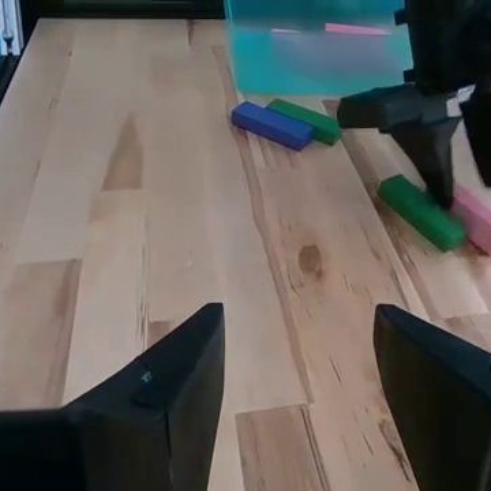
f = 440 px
Which way do you tap the pink block at (488, 232), left or right in this view, to open the gap between it and the blue block at (258, 120)?
A. right
B. left
=> A.
A list of the two items meant to run from left to right was accidentally written right to left. Which item heads that mistaken list, the pink block at (488, 232) or the green block at (411, 202)?
A. the pink block
B. the green block
=> A.
Suppose someone mistakenly exchanged the positions of the blue block at (258, 120) and the green block at (411, 202). Would the green block at (411, 202) end up on the left or right of the blue block at (258, 120) from this camera's view?
A. right
B. left
=> B.
